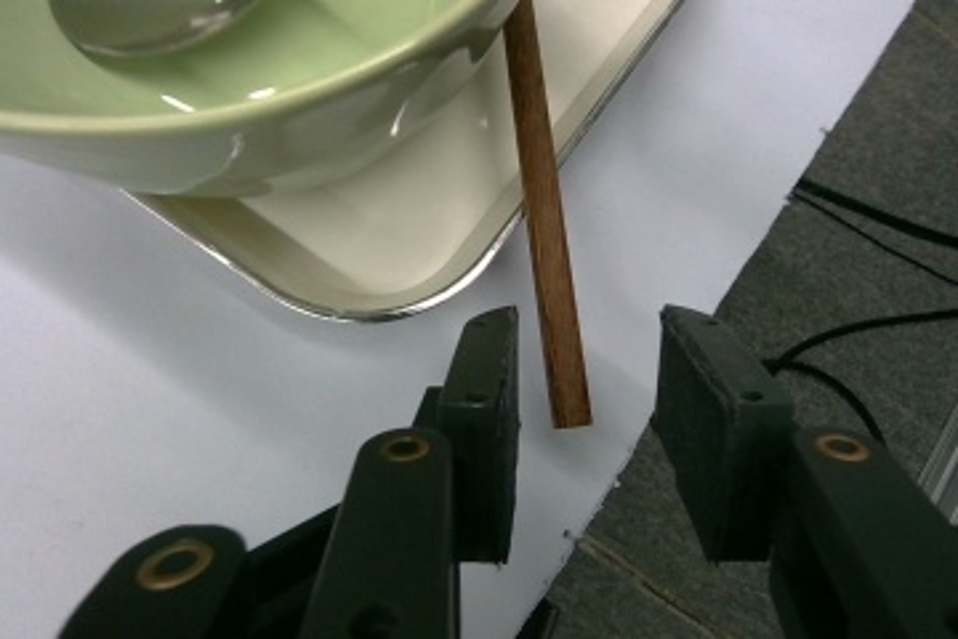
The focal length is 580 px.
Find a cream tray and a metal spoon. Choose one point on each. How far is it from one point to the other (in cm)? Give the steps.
Cream tray: at (365, 246), depth: about 12.9 cm
Metal spoon: at (102, 35), depth: about 11.2 cm
Gap in the image plane: about 6.0 cm
Depth gap = 12.9 - 11.2 = 1.7 cm
Distance = sqrt(gap in the image plane^2 + depth gap^2) = sqrt(6.0^2 + 1.7^2) = 6.2 cm
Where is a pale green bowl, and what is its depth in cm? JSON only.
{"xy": [254, 113], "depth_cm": 6.4}
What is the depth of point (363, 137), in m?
0.089
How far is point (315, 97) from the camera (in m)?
0.066
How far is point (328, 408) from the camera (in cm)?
12.3
